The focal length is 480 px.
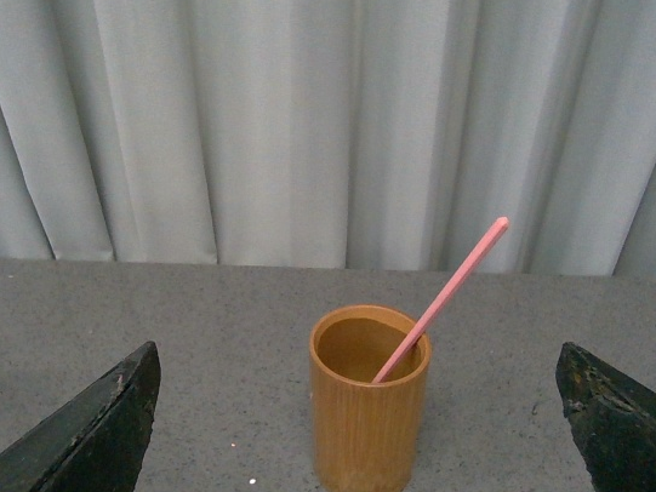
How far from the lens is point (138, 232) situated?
2.022 ft

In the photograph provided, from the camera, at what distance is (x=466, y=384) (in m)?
0.472

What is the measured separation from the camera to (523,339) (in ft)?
1.741

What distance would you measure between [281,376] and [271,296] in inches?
5.15

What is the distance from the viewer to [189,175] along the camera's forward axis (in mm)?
573

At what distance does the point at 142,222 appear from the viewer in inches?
23.80

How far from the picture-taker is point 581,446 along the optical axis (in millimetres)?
93

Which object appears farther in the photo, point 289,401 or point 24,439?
point 289,401

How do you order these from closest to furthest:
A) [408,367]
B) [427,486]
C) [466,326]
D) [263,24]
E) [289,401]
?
[408,367], [427,486], [289,401], [263,24], [466,326]

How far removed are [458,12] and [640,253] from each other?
42.2cm

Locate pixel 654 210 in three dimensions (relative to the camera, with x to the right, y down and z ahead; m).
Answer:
(0.423, -0.046, 0.638)

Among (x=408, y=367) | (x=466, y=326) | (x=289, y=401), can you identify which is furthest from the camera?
(x=466, y=326)

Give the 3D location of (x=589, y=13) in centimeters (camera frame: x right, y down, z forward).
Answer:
(27.6, -24.5, 51.6)

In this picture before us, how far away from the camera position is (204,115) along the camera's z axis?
56.3 centimetres

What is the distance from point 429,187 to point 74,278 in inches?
18.20

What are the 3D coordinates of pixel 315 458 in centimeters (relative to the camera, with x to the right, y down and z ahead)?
(-1.0, 16.5, 37.2)

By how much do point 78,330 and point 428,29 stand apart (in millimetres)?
496

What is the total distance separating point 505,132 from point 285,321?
34.1 centimetres

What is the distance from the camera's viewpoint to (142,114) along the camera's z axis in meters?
0.526

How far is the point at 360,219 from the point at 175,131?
0.259 m

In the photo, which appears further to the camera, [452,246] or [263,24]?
[452,246]

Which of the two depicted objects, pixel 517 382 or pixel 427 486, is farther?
pixel 517 382

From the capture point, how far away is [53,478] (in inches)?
2.50
